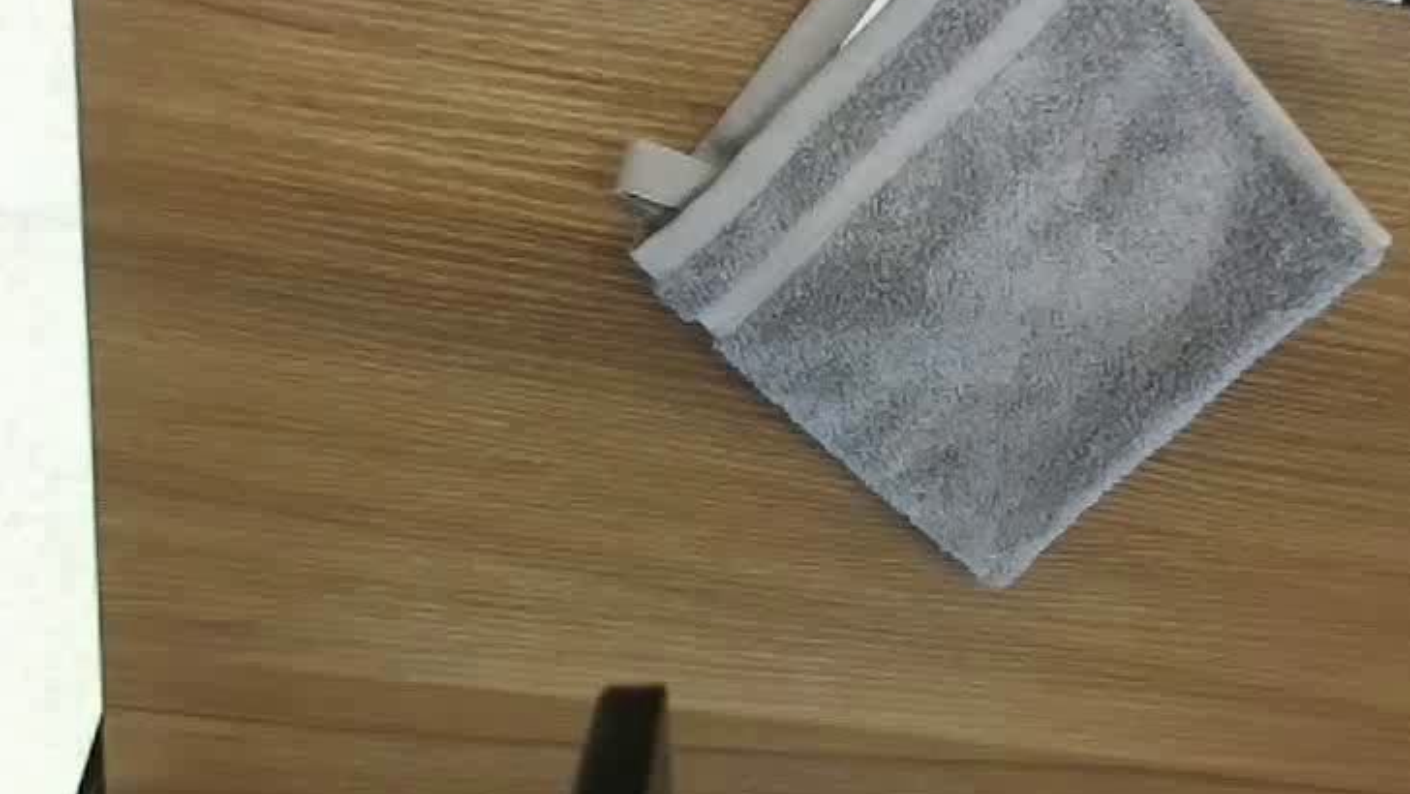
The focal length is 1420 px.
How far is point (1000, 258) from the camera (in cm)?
43.6
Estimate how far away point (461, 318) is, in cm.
44.6
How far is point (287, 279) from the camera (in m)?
0.44
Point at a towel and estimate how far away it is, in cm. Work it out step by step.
Location: (1031, 246)
Edges: (786, 416), (1223, 38)
Span in the image = sqrt((1223 - 786)^2 + (416 - 38)^2) = 578 px
Actual span: about 16.8 cm
Depth = focal length * actual span / span in the image = 1420 * 16.8 / 578 = 41.3 cm
